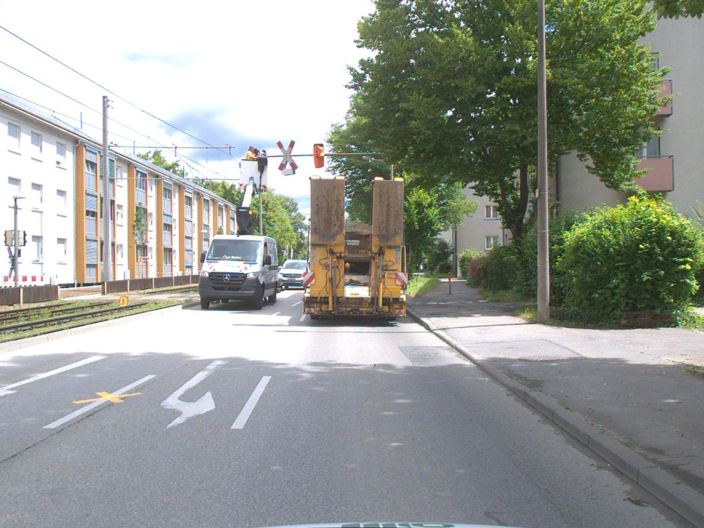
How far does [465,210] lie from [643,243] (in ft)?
138

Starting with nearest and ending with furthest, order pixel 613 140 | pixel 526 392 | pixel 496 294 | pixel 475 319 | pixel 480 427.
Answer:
pixel 480 427
pixel 526 392
pixel 475 319
pixel 613 140
pixel 496 294

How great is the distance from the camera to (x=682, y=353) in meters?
10.9

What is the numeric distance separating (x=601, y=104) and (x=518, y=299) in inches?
272

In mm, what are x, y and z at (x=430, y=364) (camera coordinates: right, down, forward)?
(1187, 1467, 10806)

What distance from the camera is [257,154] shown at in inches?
1229

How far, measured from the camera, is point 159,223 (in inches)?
2312

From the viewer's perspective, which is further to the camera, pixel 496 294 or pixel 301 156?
pixel 301 156

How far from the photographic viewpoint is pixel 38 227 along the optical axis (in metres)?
38.3

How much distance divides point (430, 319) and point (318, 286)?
10.5 feet

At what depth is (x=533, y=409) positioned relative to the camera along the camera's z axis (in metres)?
7.56

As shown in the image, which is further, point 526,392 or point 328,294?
point 328,294

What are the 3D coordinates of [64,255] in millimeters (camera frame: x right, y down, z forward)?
(-16787, -442, 41650)

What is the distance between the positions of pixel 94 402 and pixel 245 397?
5.37ft

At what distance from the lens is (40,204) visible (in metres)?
38.8

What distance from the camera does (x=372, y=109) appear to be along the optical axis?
79.8 ft

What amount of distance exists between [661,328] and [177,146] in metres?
30.1

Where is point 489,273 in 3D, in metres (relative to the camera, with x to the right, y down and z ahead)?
(5.73, 0.35, 29.63)

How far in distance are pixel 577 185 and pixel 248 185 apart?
13390 millimetres

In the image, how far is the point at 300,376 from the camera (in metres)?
9.69

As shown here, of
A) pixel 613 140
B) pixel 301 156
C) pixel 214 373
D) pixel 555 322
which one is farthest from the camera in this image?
pixel 301 156

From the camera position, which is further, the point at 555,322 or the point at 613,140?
the point at 613,140

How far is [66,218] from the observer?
4171cm
